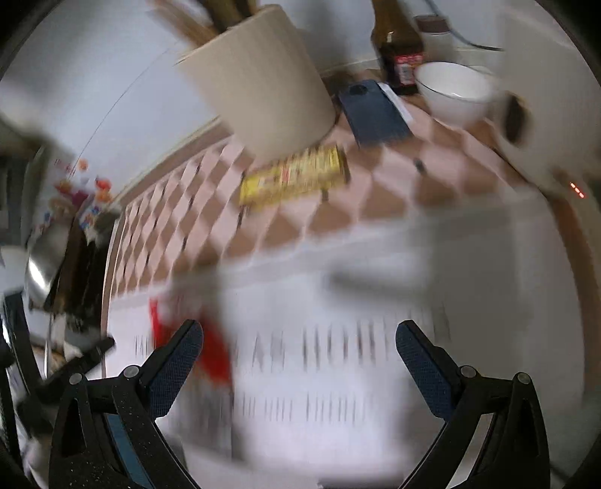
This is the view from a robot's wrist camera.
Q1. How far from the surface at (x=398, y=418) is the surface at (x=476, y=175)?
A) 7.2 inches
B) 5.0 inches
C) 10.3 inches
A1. C)

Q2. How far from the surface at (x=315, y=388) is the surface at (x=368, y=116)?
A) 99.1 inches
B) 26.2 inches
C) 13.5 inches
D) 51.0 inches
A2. C)

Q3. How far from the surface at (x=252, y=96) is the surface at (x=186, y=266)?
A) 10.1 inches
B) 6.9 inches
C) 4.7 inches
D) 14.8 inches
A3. A)

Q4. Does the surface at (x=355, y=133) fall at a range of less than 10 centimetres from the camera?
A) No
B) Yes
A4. A)

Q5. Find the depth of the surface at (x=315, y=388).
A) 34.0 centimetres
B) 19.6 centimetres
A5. B)

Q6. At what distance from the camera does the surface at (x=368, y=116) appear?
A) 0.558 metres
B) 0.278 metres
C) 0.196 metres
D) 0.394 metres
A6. B)

